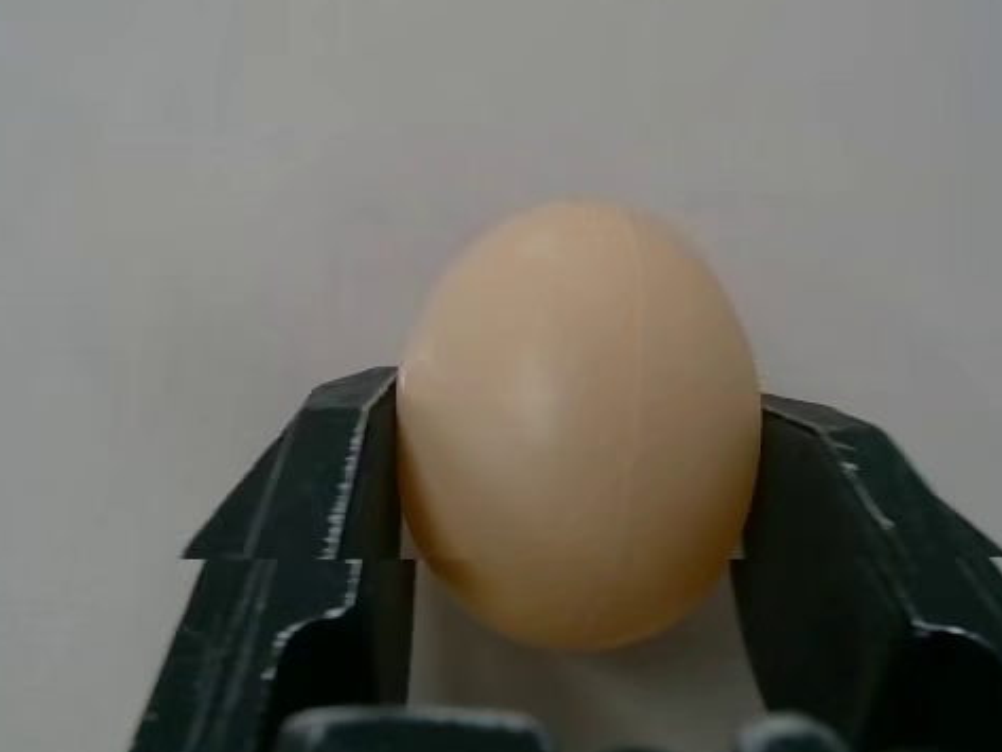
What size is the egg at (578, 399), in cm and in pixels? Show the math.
Actual span: about 4.6 cm
Edges: (578, 204), (578, 649)
Apparent span = 649 - 204 = 445 px
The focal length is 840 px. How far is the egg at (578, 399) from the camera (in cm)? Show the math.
Distance = focal length * actual span / apparent span = 840 * 4.6 / 445 = 8.7 cm
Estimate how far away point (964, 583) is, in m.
0.062
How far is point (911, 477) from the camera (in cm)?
7.0
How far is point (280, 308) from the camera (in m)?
0.121
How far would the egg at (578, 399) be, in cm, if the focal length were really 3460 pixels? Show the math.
Distance = focal length * actual span / apparent span = 3460 * 4.6 / 445 = 35.8 cm
